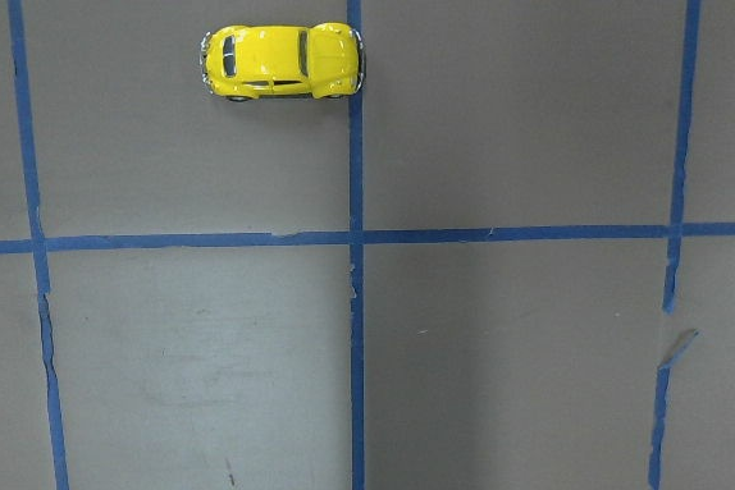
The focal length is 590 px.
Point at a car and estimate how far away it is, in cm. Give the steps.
Position in the image: (282, 62)
Opposite edges: (201, 65), (362, 59)
Size in pixels = √((362 - 201)² + (65 - 59)²) = 161 px
Real size ≈ 11.3 cm
Distance = focal length × real size / size in pixels = 590 × 11.3 / 161 = 41.4 cm
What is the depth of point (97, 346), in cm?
46.8
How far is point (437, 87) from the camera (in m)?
0.43
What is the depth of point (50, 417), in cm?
47.9
